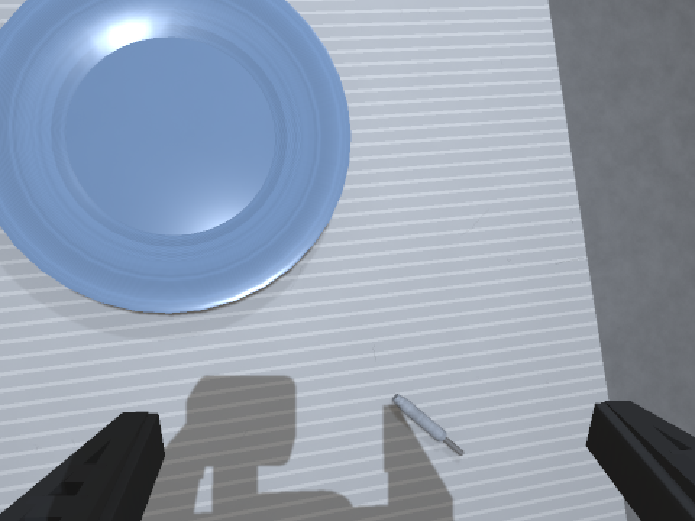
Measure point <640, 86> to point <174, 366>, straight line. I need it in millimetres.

1419

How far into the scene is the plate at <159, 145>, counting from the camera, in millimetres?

303

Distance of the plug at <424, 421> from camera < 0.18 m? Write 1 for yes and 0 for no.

0

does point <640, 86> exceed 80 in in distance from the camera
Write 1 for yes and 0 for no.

0

